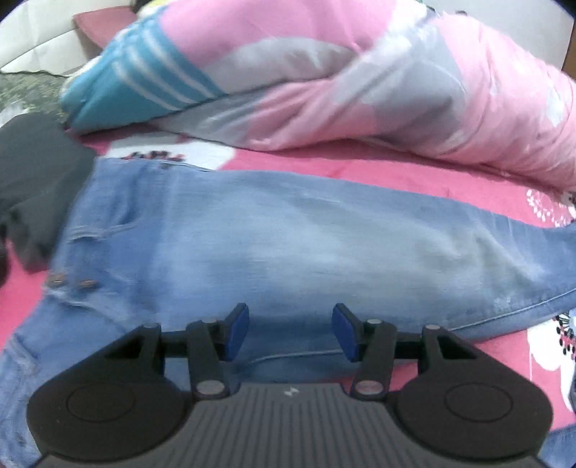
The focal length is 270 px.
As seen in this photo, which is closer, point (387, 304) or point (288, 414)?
point (288, 414)

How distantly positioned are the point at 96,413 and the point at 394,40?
1.125 feet

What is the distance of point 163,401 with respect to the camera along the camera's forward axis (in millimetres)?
51

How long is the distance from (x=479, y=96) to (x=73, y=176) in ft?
1.661

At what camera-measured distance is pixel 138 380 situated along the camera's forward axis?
5.7 cm

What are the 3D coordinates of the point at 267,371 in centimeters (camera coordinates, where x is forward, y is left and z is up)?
(16.2, 1.5, -8.1)

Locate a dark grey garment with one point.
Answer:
(32, 180)

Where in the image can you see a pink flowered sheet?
(360,173)

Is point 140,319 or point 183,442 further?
point 140,319

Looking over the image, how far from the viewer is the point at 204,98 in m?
0.280

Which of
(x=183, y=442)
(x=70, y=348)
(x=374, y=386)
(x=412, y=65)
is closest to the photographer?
(x=183, y=442)

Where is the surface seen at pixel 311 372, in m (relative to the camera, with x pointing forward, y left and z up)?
(0.162, -0.014, -0.082)

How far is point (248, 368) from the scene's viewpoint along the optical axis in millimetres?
162

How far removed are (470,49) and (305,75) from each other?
21.5 centimetres

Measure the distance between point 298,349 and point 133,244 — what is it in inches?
7.05

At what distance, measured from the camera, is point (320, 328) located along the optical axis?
0.176 metres

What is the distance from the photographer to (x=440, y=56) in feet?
0.687

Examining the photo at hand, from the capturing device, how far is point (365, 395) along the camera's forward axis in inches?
2.26

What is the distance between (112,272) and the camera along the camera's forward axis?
20.8 cm
